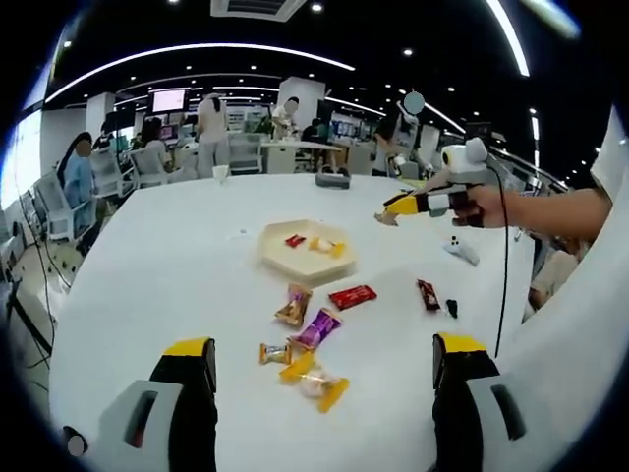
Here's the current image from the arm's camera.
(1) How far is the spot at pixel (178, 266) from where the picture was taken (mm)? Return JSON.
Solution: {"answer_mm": 347}
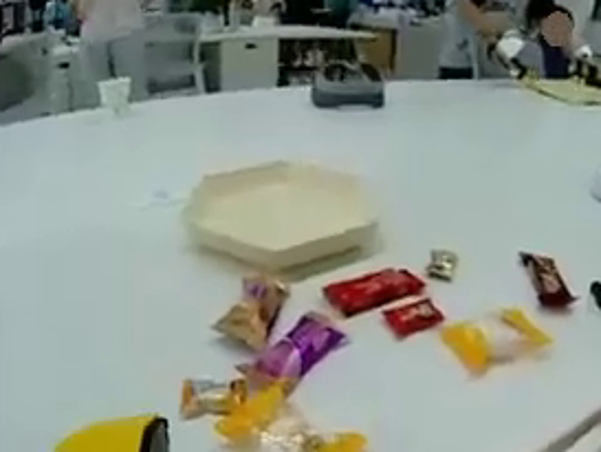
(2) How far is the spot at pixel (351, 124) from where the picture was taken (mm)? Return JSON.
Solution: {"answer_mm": 707}
